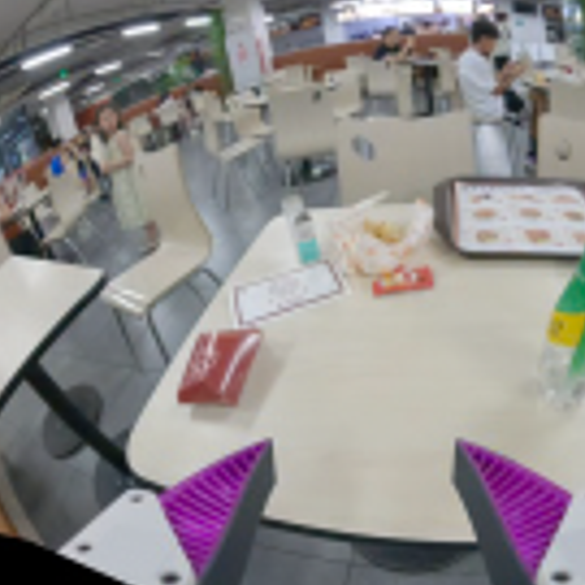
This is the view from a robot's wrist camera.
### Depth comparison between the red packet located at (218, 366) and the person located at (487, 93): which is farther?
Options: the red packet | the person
the person

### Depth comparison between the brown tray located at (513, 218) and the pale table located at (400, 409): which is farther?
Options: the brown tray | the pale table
the brown tray

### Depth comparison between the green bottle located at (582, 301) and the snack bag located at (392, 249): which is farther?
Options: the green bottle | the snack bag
the snack bag

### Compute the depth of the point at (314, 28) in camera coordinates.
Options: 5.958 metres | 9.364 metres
5.958 metres

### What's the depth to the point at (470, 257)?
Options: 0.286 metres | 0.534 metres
0.534 metres

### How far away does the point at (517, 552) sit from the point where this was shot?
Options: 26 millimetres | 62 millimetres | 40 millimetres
62 millimetres

